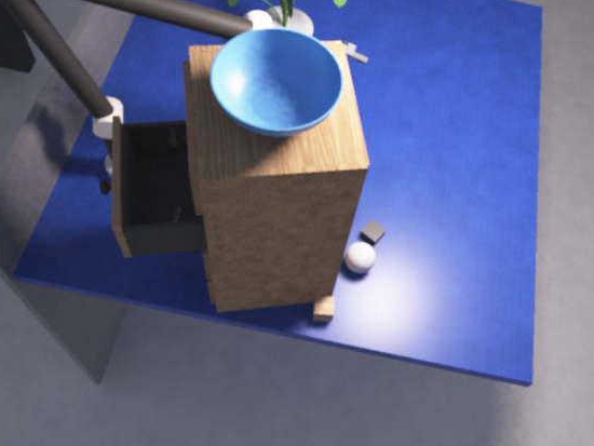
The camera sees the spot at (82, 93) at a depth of 1.2 metres.
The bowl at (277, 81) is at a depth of 1.0 metres.
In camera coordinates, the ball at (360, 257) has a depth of 1.3 metres.
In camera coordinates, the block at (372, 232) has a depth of 1.4 metres.
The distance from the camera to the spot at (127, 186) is 1.1 metres.
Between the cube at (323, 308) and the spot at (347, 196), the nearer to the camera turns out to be the spot at (347, 196).
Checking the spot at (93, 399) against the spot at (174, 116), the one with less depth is the spot at (174, 116).
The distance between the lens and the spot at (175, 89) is 1.6 metres.
